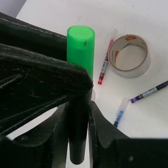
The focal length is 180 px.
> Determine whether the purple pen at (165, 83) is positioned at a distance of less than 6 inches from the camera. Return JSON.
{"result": false}
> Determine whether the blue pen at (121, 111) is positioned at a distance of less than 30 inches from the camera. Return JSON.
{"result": true}
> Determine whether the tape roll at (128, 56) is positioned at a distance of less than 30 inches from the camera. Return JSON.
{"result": true}
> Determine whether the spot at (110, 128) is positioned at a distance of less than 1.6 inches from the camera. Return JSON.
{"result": false}
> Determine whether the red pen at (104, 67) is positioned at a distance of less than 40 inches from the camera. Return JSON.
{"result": true}
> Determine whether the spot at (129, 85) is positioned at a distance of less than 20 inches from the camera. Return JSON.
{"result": true}
